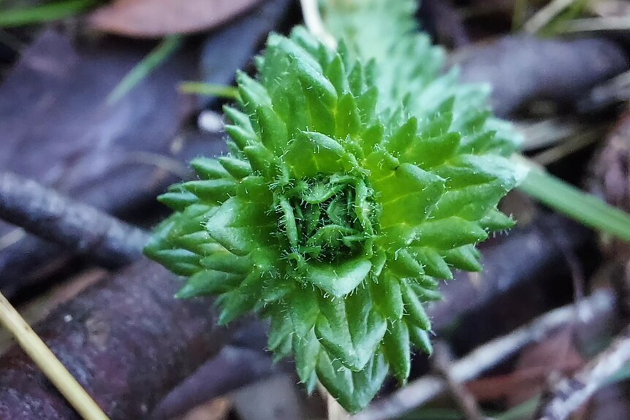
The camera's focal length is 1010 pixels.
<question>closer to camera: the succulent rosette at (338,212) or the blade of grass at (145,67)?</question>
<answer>Should be the succulent rosette.</answer>
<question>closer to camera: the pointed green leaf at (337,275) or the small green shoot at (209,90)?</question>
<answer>Should be the pointed green leaf.</answer>
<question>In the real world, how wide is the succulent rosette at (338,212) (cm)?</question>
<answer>Probably around 2.0 cm.</answer>
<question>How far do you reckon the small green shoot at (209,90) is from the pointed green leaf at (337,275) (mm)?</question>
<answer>My estimate is 37 mm.</answer>
